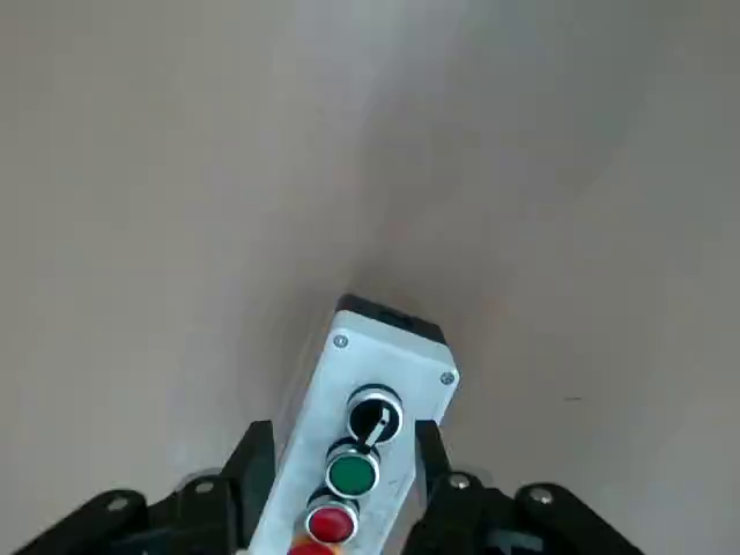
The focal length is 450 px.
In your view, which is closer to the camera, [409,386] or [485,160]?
[409,386]

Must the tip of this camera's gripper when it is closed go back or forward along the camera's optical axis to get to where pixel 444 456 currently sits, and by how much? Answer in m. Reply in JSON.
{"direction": "back", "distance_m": 0.034}

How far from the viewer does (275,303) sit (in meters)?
0.28

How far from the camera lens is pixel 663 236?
0.870 ft

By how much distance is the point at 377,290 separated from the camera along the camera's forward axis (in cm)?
27.5

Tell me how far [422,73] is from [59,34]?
198 millimetres

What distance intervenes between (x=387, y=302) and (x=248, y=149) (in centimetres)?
12.2

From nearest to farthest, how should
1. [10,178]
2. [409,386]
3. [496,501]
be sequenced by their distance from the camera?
[496,501], [409,386], [10,178]

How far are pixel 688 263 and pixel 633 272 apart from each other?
0.108ft

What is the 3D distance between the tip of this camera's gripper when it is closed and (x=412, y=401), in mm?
68

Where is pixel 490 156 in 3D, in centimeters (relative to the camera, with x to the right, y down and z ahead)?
(6.8, -7.0, 25.6)

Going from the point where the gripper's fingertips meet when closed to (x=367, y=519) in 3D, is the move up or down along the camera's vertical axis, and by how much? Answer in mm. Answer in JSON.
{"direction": "down", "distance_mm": 70}

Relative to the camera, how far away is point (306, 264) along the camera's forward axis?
0.27m

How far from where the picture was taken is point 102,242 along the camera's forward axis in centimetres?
26.9

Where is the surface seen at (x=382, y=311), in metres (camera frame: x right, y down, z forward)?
(0.006, 0.018, 0.258)

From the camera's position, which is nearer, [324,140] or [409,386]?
[409,386]

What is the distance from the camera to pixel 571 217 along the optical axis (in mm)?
263

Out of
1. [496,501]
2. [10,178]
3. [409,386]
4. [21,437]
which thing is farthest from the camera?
[21,437]

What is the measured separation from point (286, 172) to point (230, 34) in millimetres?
78

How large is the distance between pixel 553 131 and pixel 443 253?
0.304 feet

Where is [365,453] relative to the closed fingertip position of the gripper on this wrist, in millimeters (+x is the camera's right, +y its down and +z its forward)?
(6, 28, 55)

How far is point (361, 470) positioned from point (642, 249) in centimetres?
20.7

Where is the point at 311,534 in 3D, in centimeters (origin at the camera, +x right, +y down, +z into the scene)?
(-3.0, 12.6, 22.0)

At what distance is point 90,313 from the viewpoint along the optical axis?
28.0cm

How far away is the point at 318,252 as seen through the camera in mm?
270

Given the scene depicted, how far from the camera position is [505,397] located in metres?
0.29
